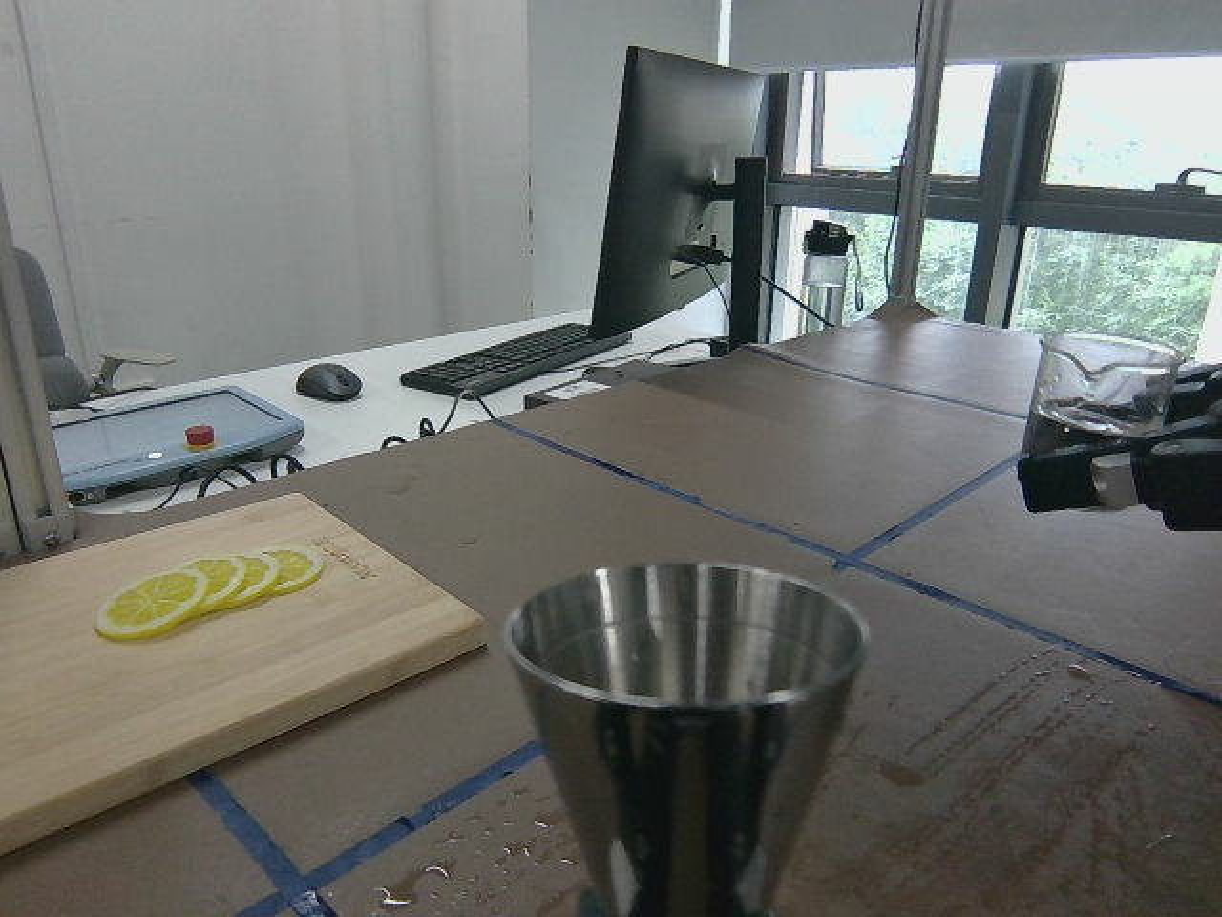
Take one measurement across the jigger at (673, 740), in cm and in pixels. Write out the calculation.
True size ≈ 3.6 cm
Edges: (541, 740), (831, 740)
Apparent size = 831 - 541 = 290 px
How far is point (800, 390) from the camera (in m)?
0.98
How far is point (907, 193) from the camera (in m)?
1.30
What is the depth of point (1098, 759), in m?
0.41
